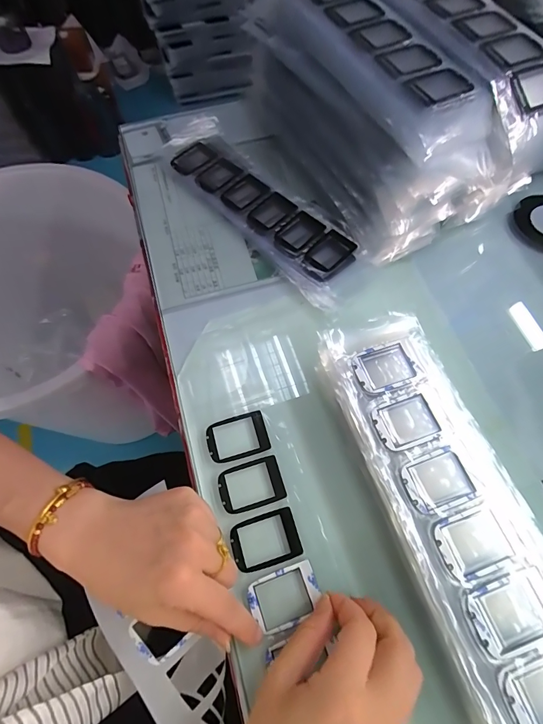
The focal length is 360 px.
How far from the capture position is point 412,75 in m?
0.312

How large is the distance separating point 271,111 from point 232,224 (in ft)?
0.598

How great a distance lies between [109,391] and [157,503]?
0.414 meters

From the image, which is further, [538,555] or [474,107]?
[474,107]

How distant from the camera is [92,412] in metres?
0.664

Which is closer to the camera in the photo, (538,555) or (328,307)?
(538,555)

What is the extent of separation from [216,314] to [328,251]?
13.4cm

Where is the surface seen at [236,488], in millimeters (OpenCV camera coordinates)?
(-29, 103, 295)

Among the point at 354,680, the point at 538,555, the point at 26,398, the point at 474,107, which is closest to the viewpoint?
the point at 354,680

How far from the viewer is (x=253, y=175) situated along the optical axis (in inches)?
16.67

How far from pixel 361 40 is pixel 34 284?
2.850 ft

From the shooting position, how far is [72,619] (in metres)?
0.313

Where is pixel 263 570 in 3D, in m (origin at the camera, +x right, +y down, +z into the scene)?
(-0.006, 0.156, 0.271)

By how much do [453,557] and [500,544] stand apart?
0.032 metres

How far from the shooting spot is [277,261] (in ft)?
1.254

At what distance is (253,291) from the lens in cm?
37.5

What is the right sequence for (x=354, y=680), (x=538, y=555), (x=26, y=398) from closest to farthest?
(x=354, y=680)
(x=538, y=555)
(x=26, y=398)

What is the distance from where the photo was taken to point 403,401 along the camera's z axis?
267 mm

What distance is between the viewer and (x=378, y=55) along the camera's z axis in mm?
327

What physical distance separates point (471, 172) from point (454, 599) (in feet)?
1.065

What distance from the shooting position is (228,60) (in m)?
1.755

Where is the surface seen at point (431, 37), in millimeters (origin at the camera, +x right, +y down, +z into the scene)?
(145, -294, 329)

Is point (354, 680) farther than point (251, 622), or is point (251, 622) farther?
point (251, 622)
